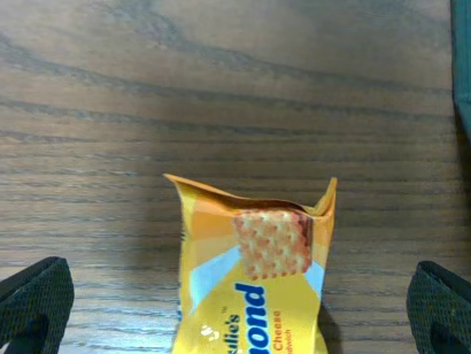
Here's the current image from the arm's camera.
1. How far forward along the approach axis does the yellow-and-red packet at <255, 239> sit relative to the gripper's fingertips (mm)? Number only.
21
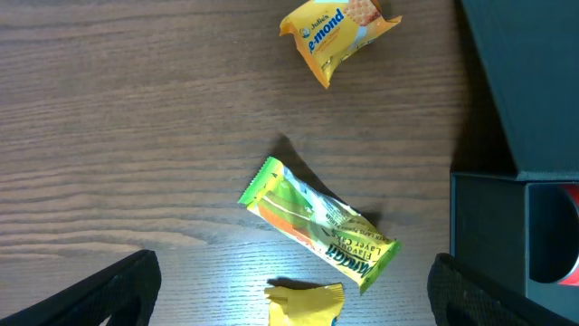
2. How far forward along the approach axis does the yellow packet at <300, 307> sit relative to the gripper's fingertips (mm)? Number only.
85
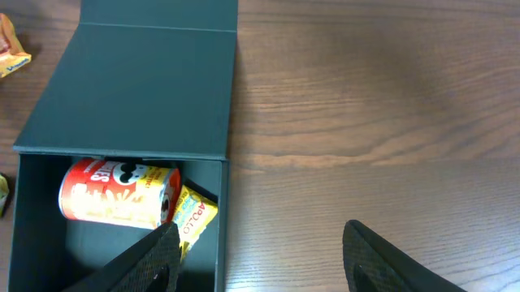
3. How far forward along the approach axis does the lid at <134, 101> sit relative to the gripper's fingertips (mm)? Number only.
201
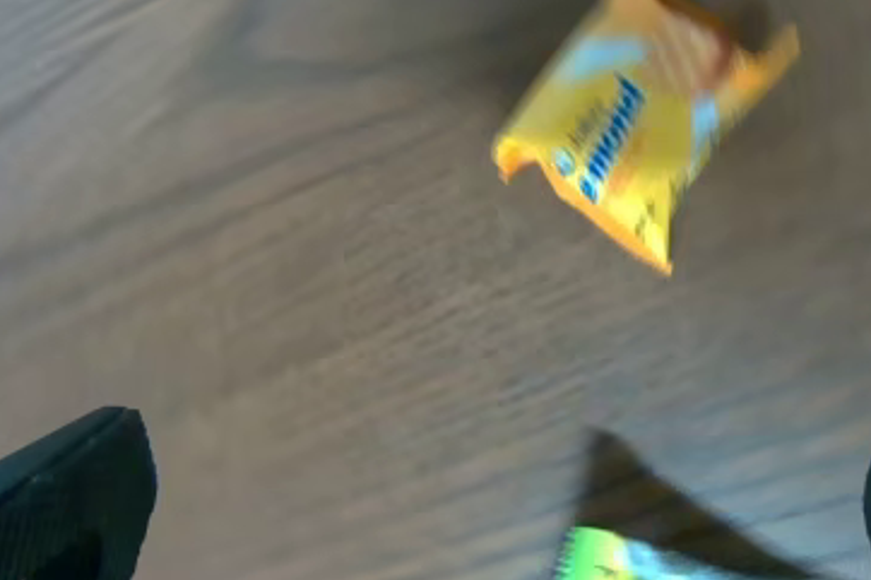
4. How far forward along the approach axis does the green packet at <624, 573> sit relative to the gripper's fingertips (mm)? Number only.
62
